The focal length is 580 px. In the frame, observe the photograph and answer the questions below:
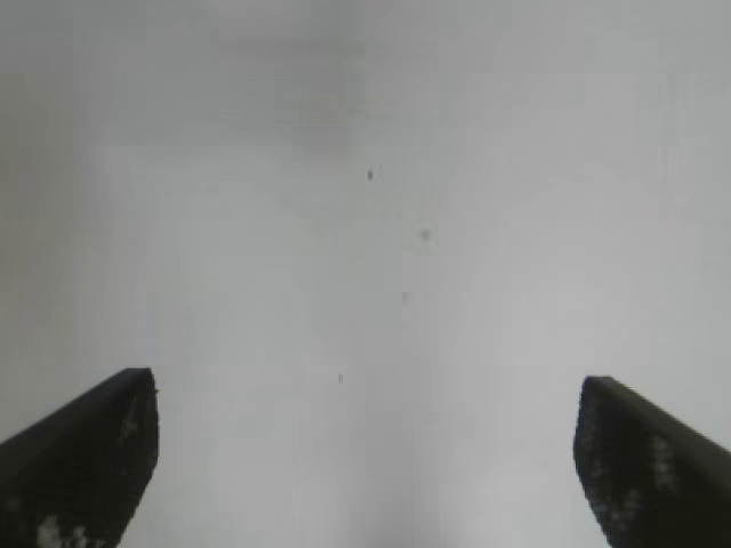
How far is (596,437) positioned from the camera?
113mm

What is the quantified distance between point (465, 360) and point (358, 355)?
0.192 ft

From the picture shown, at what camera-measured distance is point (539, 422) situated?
12.62 inches

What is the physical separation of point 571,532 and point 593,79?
0.244 m

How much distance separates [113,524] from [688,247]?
29.3cm

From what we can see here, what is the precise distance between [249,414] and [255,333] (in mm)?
47

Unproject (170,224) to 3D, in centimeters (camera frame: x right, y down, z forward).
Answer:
(-10.7, -2.0, 31.8)

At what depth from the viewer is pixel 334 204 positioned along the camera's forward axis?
31.1 centimetres

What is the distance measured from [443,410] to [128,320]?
18.1 cm

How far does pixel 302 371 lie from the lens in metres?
0.325

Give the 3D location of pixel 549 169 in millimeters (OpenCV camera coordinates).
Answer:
(93, -47, 302)

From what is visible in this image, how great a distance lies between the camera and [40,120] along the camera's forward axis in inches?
12.39

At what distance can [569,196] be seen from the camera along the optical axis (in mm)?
303

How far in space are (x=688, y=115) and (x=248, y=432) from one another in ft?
0.936

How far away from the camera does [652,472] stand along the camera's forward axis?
0.095 metres

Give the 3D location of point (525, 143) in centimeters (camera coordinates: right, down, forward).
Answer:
(8.0, -6.1, 30.1)

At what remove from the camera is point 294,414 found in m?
0.329

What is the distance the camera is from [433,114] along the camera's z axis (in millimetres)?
302
